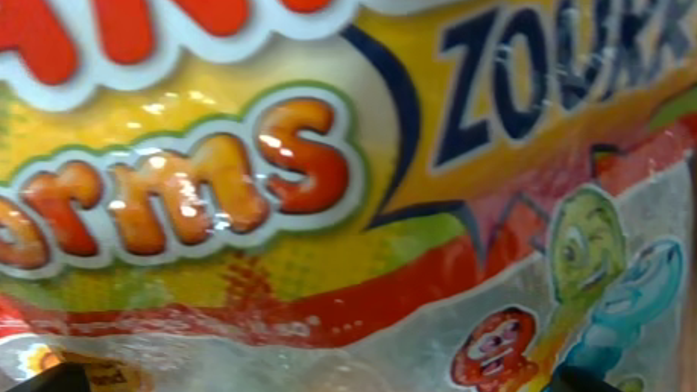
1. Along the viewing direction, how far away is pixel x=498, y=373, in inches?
~3.1 inches
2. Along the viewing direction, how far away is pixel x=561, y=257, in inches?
~2.8 inches
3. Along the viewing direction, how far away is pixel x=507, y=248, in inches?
~2.6 inches
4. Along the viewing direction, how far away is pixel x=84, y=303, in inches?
~2.5 inches
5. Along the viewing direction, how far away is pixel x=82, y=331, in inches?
~2.8 inches
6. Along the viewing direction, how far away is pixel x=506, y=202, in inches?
~2.5 inches
